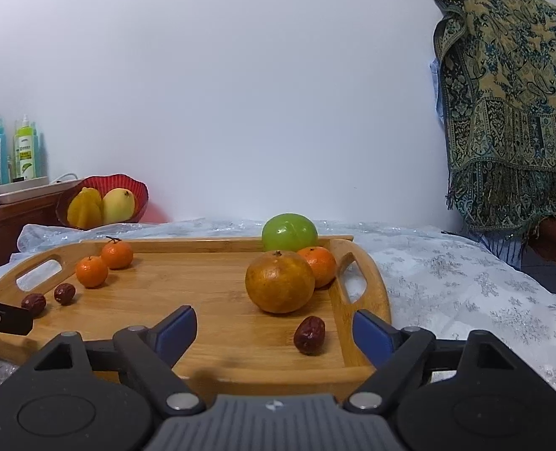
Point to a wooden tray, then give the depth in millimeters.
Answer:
(221, 358), 187 millimeters

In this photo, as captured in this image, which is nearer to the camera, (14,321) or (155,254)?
(14,321)

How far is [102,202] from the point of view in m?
0.568

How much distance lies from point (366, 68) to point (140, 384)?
2.455ft

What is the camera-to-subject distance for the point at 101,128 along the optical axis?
28.77 inches

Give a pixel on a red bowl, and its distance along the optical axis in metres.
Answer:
(141,195), 0.654 metres

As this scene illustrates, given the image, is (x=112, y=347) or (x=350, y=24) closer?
(x=112, y=347)

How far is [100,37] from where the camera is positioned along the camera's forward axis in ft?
2.199

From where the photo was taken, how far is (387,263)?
0.363 meters

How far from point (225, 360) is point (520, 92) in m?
0.788

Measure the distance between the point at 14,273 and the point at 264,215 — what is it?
0.563m

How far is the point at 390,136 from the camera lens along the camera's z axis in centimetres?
67.5

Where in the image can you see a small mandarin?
(319,264)

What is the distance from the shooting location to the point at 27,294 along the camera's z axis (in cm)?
24.6

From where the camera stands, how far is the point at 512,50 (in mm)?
501

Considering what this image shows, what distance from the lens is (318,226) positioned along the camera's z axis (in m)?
0.576

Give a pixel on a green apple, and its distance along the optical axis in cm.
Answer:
[289,231], 30.7 cm

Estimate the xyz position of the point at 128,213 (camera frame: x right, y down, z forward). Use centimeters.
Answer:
(-30.3, -2.6, 58.4)

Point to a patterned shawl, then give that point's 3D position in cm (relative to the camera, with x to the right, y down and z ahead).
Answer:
(523, 106), at (56.5, -28.1, 51.9)

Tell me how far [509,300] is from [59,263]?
1.697 ft

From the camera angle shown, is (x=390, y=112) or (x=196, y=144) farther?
(x=196, y=144)

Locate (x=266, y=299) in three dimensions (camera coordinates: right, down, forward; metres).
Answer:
(-0.009, 0.054, 0.226)
